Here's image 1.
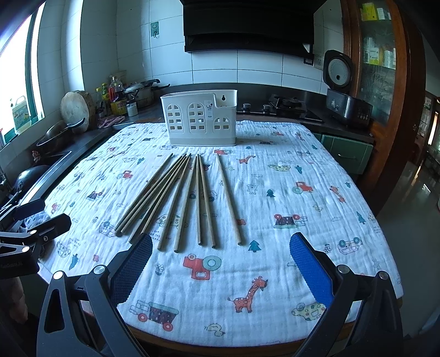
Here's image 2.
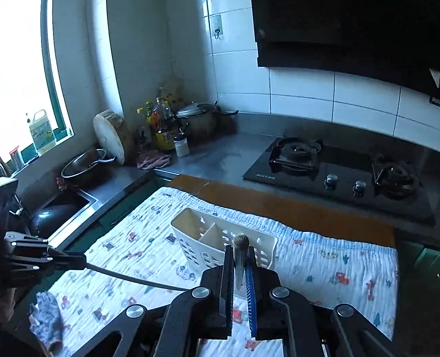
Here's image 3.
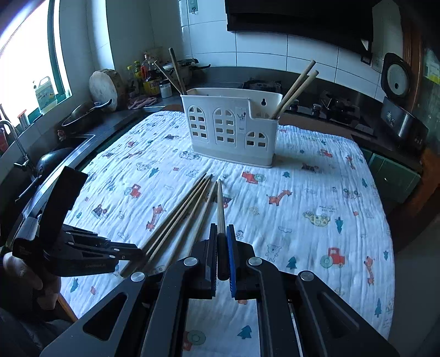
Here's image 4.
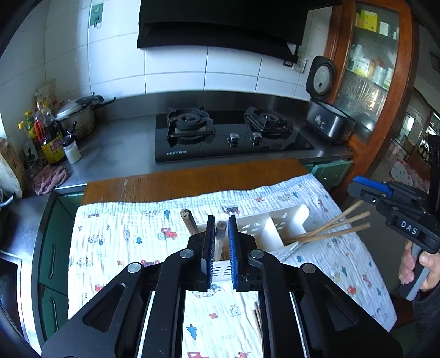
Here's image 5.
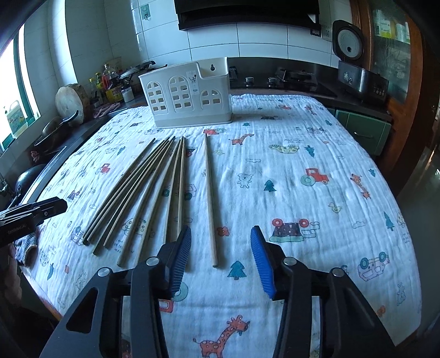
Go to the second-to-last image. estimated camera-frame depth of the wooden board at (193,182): 48.7cm.
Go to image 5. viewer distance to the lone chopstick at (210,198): 19.7cm.
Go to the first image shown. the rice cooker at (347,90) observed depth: 80.8cm.
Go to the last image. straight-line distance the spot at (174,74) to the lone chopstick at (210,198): 25.8cm.
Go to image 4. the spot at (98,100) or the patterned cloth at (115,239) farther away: The spot at (98,100).
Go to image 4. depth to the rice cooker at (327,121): 78.8cm.
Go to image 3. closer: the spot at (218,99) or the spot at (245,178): The spot at (218,99).
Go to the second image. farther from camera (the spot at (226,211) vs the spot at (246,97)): The spot at (246,97).
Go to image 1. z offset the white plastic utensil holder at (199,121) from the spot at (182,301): 25.1cm.
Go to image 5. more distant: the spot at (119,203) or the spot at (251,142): The spot at (251,142).
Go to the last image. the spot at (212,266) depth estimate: 14.5cm.
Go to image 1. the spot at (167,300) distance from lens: 15.2cm.
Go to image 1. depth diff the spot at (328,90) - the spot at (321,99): -22.3cm.
